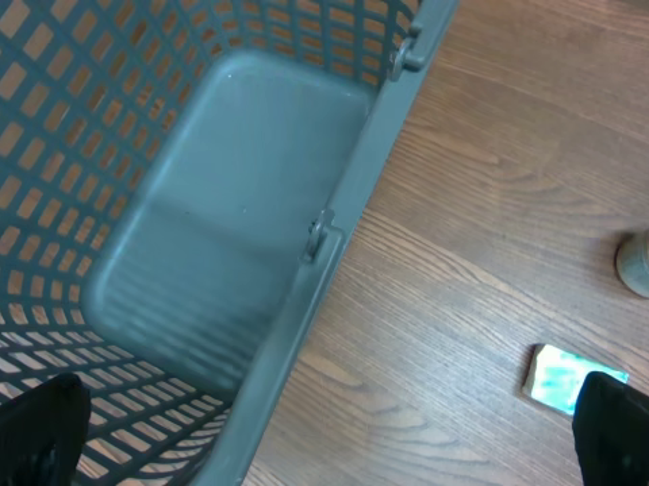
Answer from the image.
Compute the depth of point (x=371, y=23) in camera coordinates. Give it in cm. Just the number. -> 39
Let me know the depth of the basket @ (x=291, y=311). Give it in cm. Just the number. -> 18
Which is the far one, point (x=16, y=84) or point (x=628, y=276)? -> point (x=628, y=276)
In the actual world, point (x=371, y=23) is how far from the basket @ (x=291, y=311) in cm? Just the number. -> 31
Would point (x=99, y=104) be farther from the viewpoint than point (x=388, y=239)? Return a boolean. -> False
